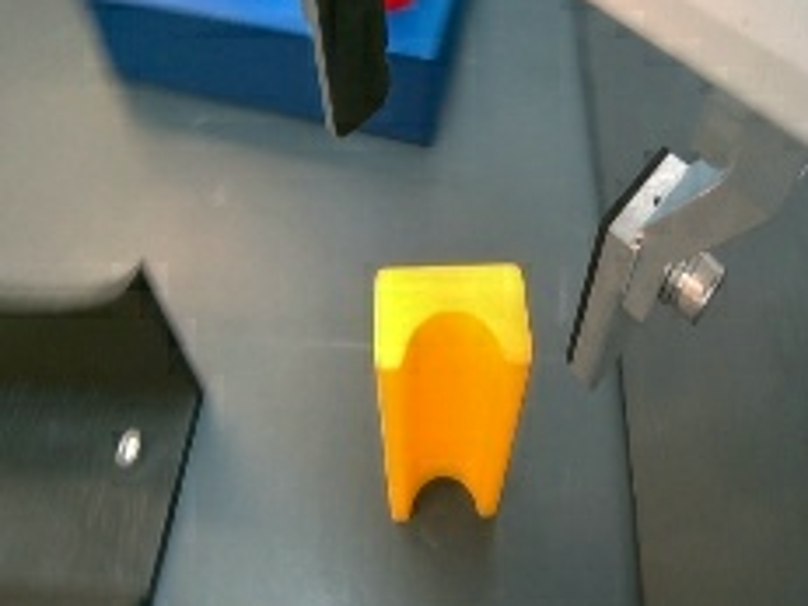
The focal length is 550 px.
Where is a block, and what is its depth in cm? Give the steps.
Position in the image: (452, 345)
Endpoints: (380, 394), (523, 389)
Span in the image = √((523 − 380)² + (394 − 389)²) = 143 px
Actual span ≈ 4.5 cm
Depth = focal length × actual span ÷ span in the image = 550 × 4.5 ÷ 143 = 17.3 cm
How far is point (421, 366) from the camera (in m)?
0.18
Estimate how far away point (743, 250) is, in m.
0.24
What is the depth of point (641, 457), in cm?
24.6
